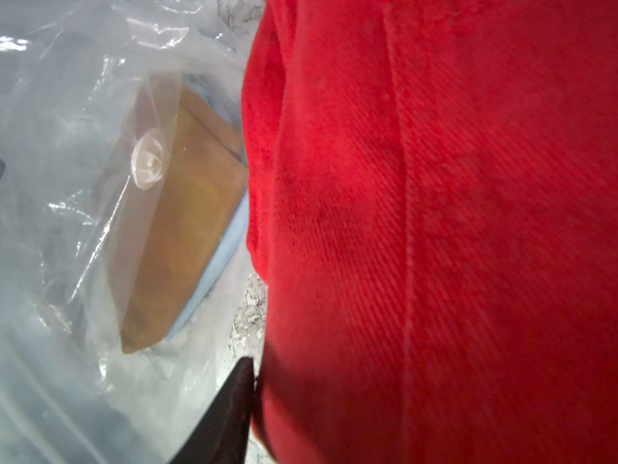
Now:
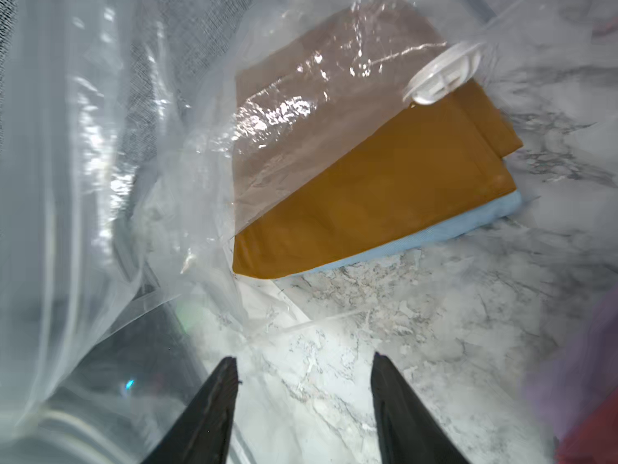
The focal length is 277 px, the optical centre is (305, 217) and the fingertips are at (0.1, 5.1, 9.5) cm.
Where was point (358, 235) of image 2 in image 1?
[188, 267]
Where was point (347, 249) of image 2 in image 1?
[187, 283]
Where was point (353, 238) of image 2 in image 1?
[187, 272]
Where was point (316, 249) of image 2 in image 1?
[169, 297]
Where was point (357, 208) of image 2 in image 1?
[180, 247]
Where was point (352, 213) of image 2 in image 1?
[179, 253]
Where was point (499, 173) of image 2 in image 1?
[236, 167]
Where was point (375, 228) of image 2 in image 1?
[194, 255]
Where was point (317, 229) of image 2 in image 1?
[164, 281]
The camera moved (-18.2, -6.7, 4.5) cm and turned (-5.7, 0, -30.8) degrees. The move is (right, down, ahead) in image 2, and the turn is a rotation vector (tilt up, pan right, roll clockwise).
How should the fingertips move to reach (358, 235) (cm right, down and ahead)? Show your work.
Match in image 1: (188, 267)
Lens distortion: small
Without the rotation = (188, 267) rotated by (5.7, 0, 30.8) degrees = (186, 174)
Shift in x = 186 - 358 = -172 px
Pixels from centre = 186 - 305 = -119 px
Depth = (focal length * move right - pixels from centre * move ahead) / shift = (277 * (-18.2) - (-119) * 4.5) / (-172) = (-5041.4 - (-535.5)) / (-172) = -4505.9 / (-172) = 26.2 cm
Right of the camera ≈ 5.1 cm
Down from the camera ≈ 1.5 cm
From the fingertips = (right, down, depth) - fingertips = (5.1, 1.5, 26.2) - (0.1, 5.1, 9.5) = (5.0, -3.6, 16.7) cm
Would closing now pinch that exact spot? no
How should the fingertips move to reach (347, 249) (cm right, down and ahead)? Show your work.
Match in image 1: (187, 283)
Lens distortion: small
Without the rotation = (187, 283) rotated by (5.7, 0, 30.8) degrees = (178, 187)
Shift in x = 178 - 347 = -169 px
Pixels from centre = 178 - 305 = -127 px
Depth = (focal length * move right - pixels from centre * move ahead) / shift = (277 * (-18.2) - (-127) * 4.5) / (-169) = (-5041.4 - (-571.5)) / (-169) = -4469.9 / (-169) = 26.4 cm
Right of the camera = (x - centre x) * depth / focal length = (347 - 305) * 26.4 / 277 = 4.0 cm
Down from the camera = (y - centre y) * depth / focal length = (249 - 217) * 26.4 / 277 = 3.0 cm
From the fingertips = (right, down, depth) - fingertips = (4.0, 3.0, 26.4) - (0.1, 5.1, 9.5) = (3.9, -2.1, 16.9) cm
Would closing now pinch that exact spot? no
